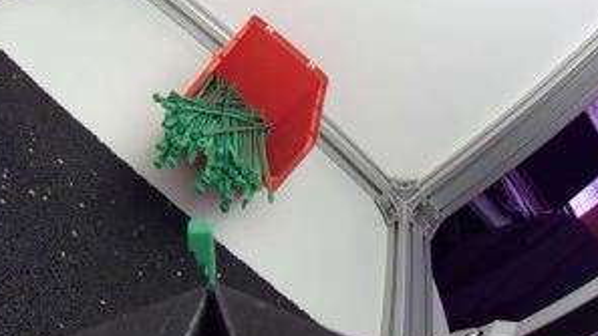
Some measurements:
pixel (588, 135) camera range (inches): 68.0
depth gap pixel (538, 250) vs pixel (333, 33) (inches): 9.2
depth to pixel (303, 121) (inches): 22.7
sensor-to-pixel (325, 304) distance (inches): 21.7
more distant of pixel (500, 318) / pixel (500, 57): pixel (500, 318)
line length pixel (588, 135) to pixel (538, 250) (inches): 43.2
